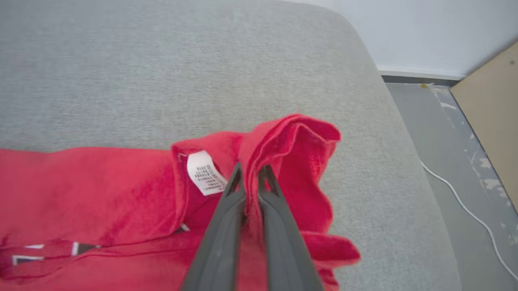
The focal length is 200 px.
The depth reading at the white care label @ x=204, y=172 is 125 mm.
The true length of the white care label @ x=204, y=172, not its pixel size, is 31 mm.
